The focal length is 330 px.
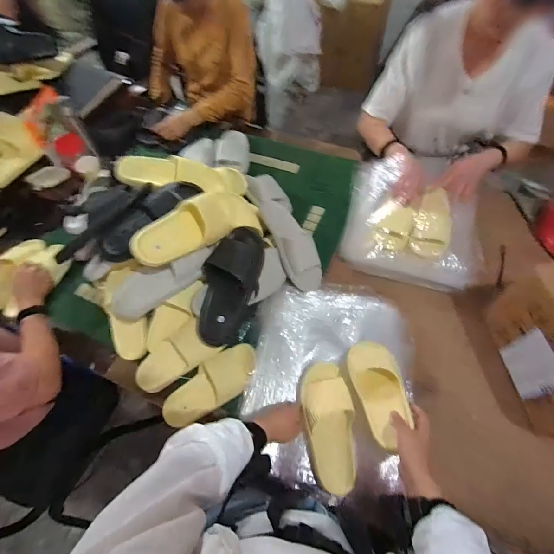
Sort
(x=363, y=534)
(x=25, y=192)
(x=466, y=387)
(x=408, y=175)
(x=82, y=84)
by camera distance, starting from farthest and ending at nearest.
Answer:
(x=82, y=84) > (x=25, y=192) > (x=408, y=175) > (x=466, y=387) > (x=363, y=534)

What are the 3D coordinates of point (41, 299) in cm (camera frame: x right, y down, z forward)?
(-58.7, 5.6, 81.3)

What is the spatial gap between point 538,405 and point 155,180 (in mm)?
941

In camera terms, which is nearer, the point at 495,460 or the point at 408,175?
the point at 495,460

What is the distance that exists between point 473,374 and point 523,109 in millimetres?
725

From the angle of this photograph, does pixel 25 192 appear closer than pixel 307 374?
No

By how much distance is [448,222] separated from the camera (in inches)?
34.06

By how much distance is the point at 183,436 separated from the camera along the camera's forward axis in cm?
45.1

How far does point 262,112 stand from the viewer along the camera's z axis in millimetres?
1357

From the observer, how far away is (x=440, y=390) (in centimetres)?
77.2

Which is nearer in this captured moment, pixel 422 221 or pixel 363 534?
pixel 363 534

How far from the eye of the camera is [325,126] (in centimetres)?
202.7

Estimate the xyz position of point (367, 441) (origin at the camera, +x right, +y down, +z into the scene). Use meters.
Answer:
(0.184, 0.334, 0.662)

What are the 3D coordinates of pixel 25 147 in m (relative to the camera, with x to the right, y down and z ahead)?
(-0.775, -0.399, 1.003)

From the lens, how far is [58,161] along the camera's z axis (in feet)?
3.469

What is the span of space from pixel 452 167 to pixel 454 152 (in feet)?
0.628

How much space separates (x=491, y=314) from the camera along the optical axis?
2.394 feet

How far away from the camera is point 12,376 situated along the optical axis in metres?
0.618

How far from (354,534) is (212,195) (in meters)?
0.727

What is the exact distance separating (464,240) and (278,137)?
0.702 metres

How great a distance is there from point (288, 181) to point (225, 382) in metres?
0.663

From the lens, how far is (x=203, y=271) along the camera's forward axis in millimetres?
731

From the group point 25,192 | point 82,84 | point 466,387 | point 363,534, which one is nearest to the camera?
point 363,534
